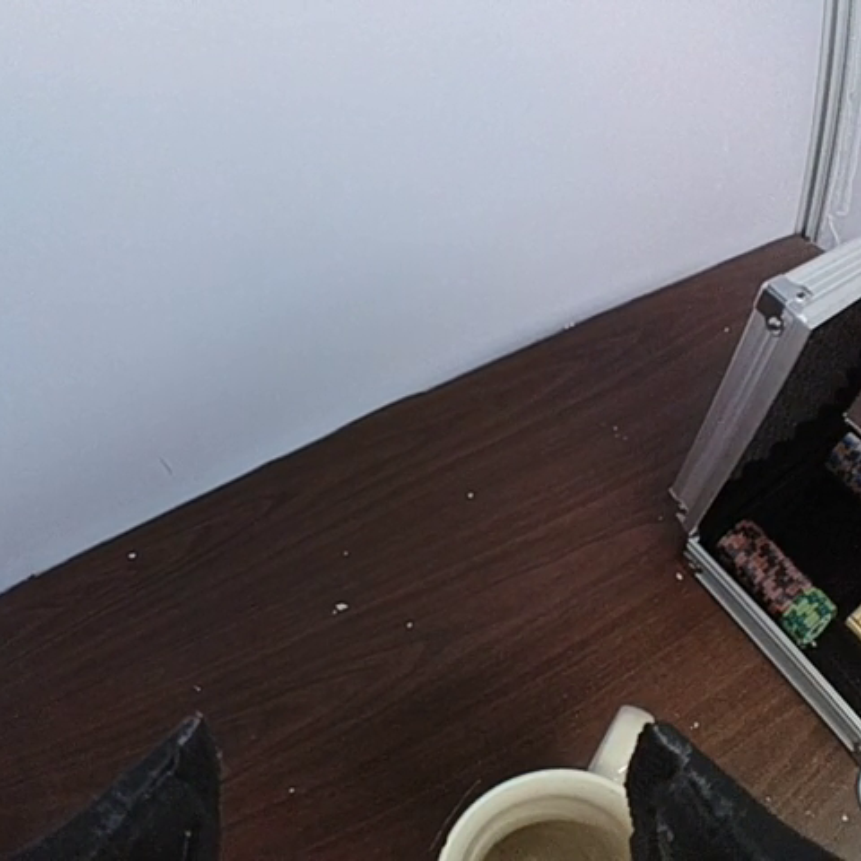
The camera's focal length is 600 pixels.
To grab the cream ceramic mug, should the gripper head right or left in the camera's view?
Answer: Right
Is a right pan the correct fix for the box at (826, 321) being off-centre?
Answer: Yes
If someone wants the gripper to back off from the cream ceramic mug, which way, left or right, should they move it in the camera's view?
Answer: Left
